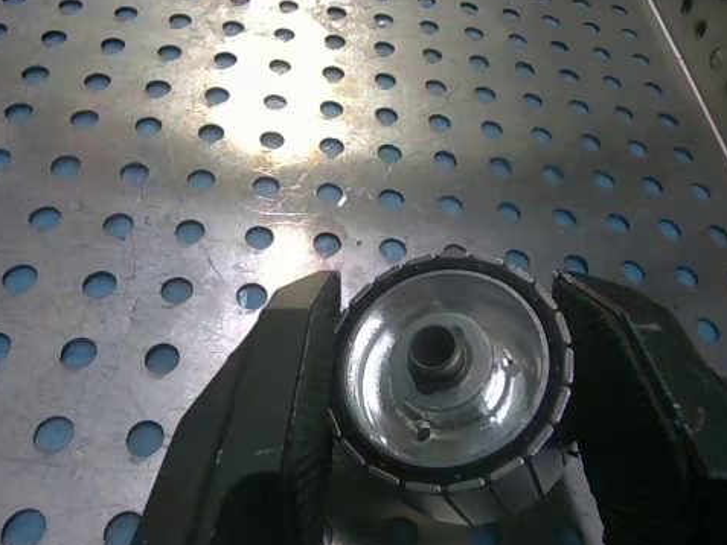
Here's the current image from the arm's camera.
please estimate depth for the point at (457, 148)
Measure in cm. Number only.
16.0
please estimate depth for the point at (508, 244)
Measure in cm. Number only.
14.4
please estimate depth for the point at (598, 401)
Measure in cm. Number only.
8.9
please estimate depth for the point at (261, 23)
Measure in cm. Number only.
17.8
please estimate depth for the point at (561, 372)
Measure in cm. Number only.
9.4
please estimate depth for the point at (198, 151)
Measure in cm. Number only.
14.6
